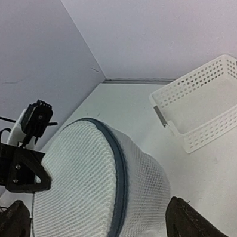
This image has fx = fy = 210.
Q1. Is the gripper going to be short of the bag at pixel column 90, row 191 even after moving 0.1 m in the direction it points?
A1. No

